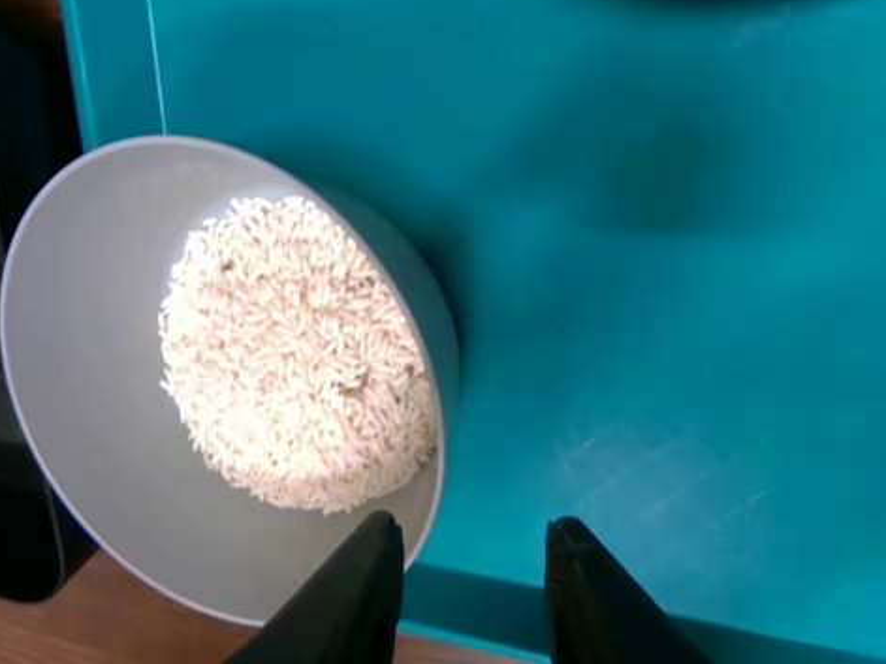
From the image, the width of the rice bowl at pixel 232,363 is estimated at 11.6cm.
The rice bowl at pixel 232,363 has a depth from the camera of 17.1cm.
